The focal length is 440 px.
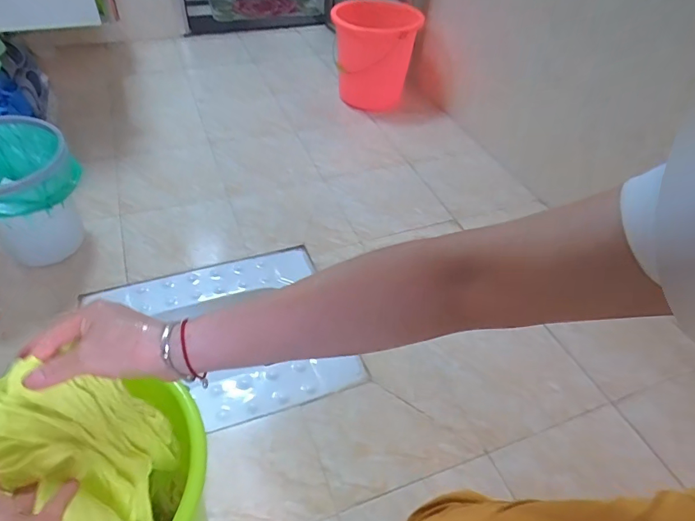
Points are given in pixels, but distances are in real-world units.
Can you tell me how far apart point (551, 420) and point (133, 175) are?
1.261 meters

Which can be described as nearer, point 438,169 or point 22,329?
point 22,329

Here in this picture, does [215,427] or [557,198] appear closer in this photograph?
[215,427]

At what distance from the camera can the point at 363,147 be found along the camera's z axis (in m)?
1.409

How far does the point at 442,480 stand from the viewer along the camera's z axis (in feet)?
2.581

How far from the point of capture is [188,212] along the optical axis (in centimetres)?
120.4

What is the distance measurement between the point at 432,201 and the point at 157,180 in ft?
2.720

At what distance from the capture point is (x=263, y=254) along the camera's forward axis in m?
1.133

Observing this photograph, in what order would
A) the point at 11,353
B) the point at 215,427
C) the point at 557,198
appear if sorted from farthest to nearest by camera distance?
the point at 557,198, the point at 11,353, the point at 215,427

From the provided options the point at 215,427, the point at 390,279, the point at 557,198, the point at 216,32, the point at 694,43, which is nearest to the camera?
the point at 390,279

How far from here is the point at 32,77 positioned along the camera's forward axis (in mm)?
1386

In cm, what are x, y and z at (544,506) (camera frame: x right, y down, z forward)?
(15.2, 19.0, 34.2)

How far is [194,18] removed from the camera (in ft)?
6.261

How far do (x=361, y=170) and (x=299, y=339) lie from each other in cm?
106.3

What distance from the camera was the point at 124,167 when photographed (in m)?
1.304

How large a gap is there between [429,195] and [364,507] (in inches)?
35.84

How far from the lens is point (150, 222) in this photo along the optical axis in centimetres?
115.6

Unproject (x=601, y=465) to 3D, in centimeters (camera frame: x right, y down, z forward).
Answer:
(46.5, 37.7, 81.6)

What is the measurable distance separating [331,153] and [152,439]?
1067 mm

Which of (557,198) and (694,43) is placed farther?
(557,198)

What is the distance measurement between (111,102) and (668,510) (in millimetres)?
1729

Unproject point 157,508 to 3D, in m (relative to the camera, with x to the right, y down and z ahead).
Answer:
(-0.292, 0.381, 0.651)

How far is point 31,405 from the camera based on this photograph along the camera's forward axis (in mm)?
338
